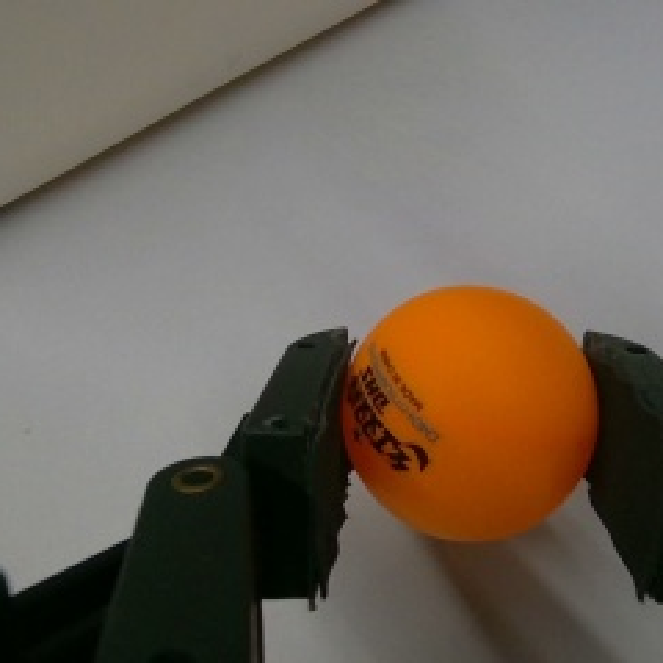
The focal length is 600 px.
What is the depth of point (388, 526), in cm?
12.7
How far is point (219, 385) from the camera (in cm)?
14.7
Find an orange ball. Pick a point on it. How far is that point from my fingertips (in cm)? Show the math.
Where the fingertips would meet: pixel (452, 366), depth ≈ 11.2 cm
Orange ball: pixel (468, 410), depth ≈ 6.7 cm
Forward = object depth - fingertip depth = 6.7 - 11.2 = -4.5 cm
Right of the fingertips ≈ -0.2 cm
Down from the fingertips ≈ 0.2 cm
Straight-line distance = √(forward² + right² + down²) = √((-4.5)² + (-0.2)² + 0.2²) = 4.5 cm
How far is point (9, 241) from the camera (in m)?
0.18
